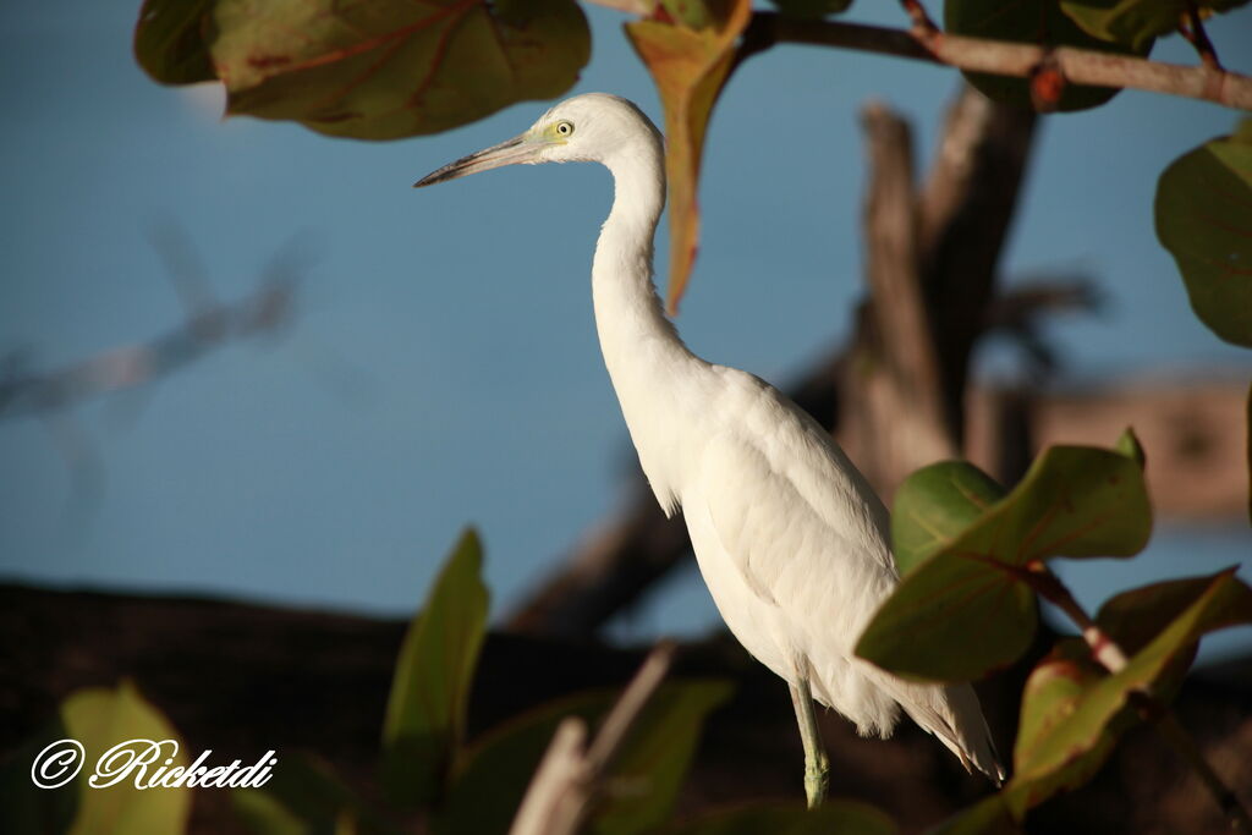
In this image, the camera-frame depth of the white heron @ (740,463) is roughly 101.4 centimetres.
